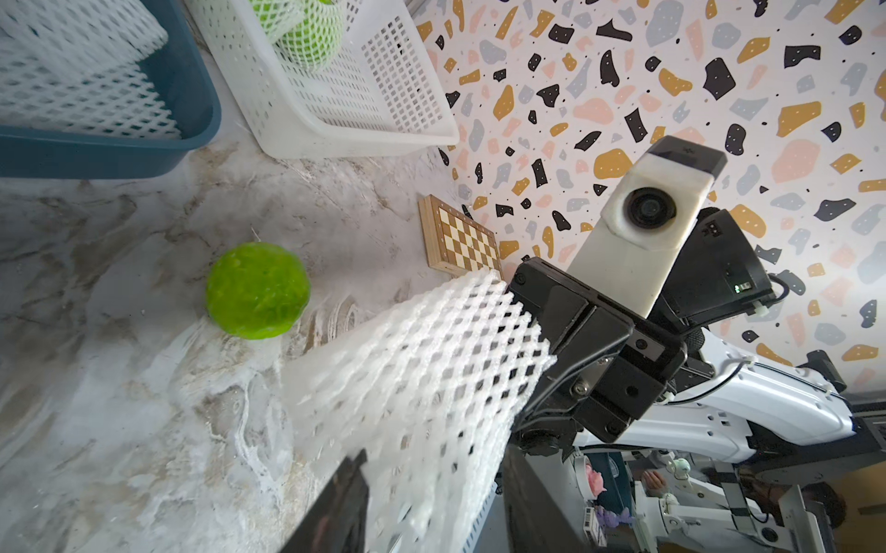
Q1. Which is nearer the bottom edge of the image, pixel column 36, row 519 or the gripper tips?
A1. Pixel column 36, row 519 is nearer the bottom of the image than the gripper tips.

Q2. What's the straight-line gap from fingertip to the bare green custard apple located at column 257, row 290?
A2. I estimate 0.189 m.

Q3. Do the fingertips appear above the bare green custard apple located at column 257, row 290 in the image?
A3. No.

